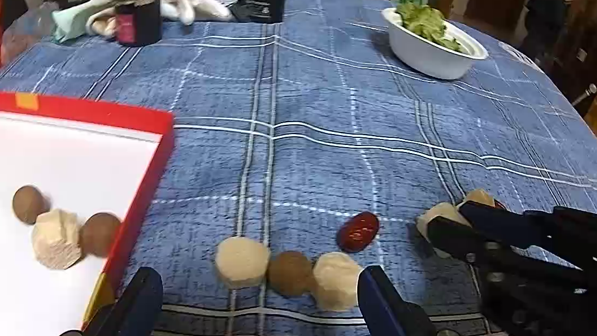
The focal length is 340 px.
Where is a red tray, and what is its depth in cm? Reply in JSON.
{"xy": [145, 195], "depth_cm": 18.6}
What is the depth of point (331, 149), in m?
0.25
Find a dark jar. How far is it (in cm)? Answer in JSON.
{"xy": [137, 19], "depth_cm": 32.7}
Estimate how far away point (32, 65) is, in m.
0.30
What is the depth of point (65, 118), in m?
0.23
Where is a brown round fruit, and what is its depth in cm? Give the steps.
Position in the image: (290, 272)
Edge pixels: (266, 279), (312, 269)
Apparent span = √((312 - 266)² + (279 - 269)²) = 47 px
Real span ≈ 2.3 cm
Distance = focal length × real span / apparent span = 340 × 2.3 / 47 = 16.6 cm
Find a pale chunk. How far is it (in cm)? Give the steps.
Position in the image: (240, 261)
Edge pixels: (242, 236), (242, 287)
Apparent span = 287 - 236 = 51 px
Real span ≈ 2.7 cm
Distance = focal length × real span / apparent span = 340 × 2.7 / 51 = 18.0 cm
